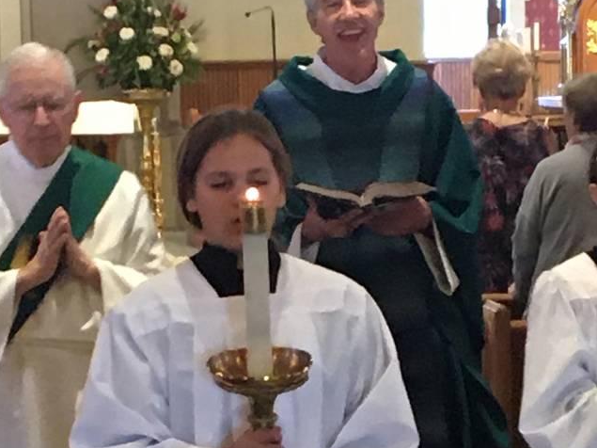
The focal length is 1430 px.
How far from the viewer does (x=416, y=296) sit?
3.33 meters

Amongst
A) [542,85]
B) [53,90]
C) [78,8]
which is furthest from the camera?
[542,85]

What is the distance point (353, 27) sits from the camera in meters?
3.32

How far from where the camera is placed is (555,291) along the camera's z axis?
9.05 feet

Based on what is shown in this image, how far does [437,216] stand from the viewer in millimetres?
3314

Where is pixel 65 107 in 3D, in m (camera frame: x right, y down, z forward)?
(-0.55, -0.27, 3.40)

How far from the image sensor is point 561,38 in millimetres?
12807

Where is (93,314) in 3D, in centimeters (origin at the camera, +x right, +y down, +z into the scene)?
(-50, 22, 348)

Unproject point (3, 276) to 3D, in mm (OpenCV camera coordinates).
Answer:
(-690, 122, 3366)

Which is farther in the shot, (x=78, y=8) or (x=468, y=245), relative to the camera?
(x=78, y=8)

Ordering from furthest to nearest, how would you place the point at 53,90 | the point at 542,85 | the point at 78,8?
1. the point at 542,85
2. the point at 78,8
3. the point at 53,90

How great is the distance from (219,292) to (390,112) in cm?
102

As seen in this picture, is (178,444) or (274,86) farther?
(274,86)

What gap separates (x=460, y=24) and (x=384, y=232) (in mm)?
13787

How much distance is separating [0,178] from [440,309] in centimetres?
112

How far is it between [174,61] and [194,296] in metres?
6.97

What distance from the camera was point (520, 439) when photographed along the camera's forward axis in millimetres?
4589

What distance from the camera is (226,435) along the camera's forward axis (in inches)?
98.0

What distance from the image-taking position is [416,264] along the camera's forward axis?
3.35 metres

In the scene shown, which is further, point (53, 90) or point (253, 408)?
point (53, 90)

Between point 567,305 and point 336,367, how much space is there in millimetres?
502

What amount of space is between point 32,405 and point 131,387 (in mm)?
1111

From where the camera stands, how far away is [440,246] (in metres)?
3.32
